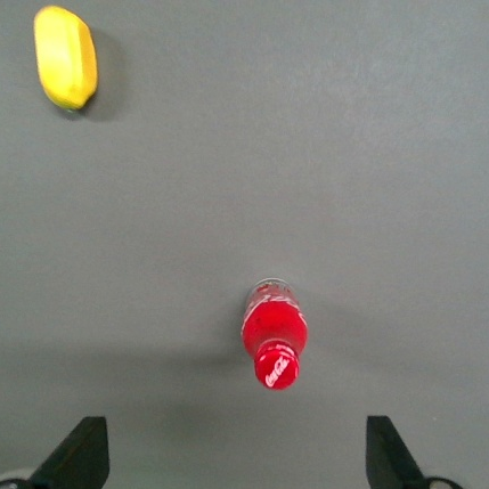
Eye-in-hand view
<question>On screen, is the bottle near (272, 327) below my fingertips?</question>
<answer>No.</answer>
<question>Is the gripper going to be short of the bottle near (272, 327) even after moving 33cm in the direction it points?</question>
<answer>No.</answer>
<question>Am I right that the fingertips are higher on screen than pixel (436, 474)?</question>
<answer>Yes.</answer>
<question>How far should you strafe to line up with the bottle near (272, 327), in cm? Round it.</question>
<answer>2 to the right</answer>
